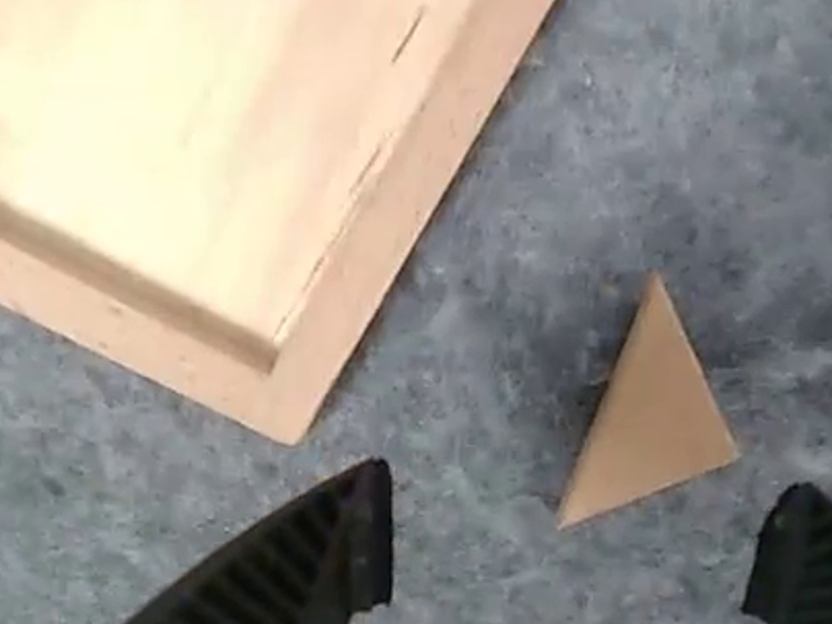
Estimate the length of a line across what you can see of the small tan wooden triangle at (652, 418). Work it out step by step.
True size ≈ 2.5 cm
Edges: (604, 399), (736, 452)
Apparent size = √((736 − 604)² + (452 − 399)²) = 142 px
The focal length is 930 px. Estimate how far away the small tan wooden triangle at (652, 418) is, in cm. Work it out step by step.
Depth = focal length × true size ÷ apparent size = 930 × 2.5 ÷ 142 = 16.4 cm
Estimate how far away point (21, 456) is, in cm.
16.4
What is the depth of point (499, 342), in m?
0.166
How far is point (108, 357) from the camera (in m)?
0.161
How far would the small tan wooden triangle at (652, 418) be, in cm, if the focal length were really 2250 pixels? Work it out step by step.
Depth = focal length × true size ÷ apparent size = 2250 × 2.5 ÷ 142 = 39.6 cm
